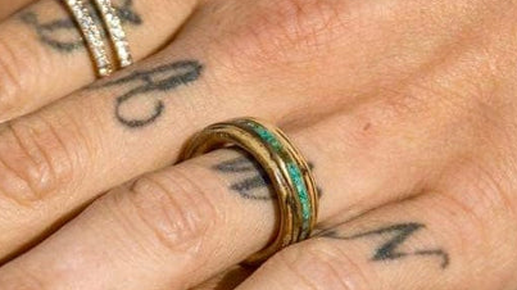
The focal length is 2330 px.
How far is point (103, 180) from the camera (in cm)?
31.3
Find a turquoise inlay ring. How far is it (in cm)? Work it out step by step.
Position in the image: (273, 172)
Opposite edges: (228, 123), (311, 235)
Size in the image = √((311 − 228)² + (235 − 123)²) = 139 px
Real size ≈ 1.9 cm
Depth = focal length × real size ÷ size in the image = 2330 × 1.9 ÷ 139 = 31.8 cm
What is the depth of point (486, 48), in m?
0.330
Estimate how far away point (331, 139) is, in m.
0.320
